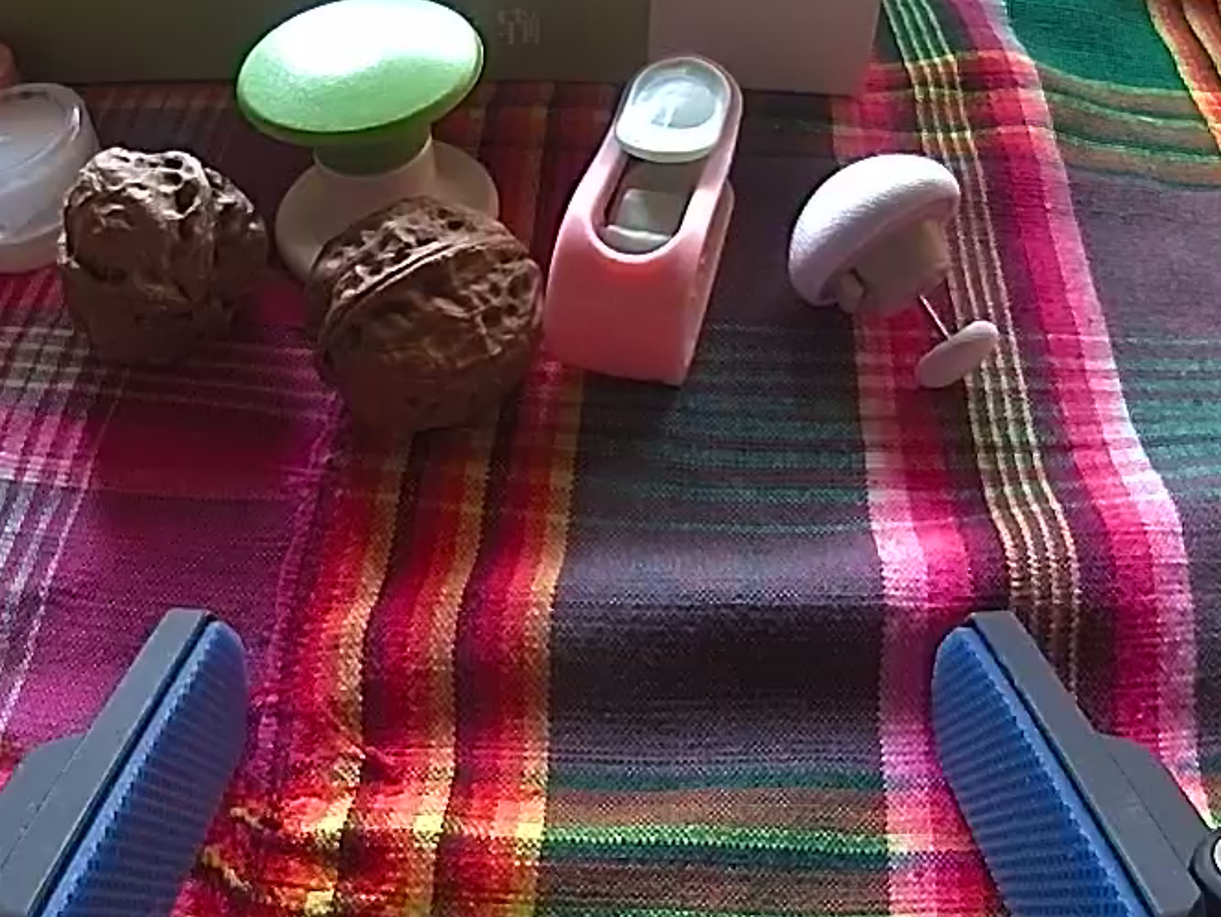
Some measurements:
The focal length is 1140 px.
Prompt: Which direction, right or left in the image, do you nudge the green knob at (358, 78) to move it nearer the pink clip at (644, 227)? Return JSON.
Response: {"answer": "right"}

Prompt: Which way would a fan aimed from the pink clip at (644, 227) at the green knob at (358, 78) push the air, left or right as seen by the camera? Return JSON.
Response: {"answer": "left"}

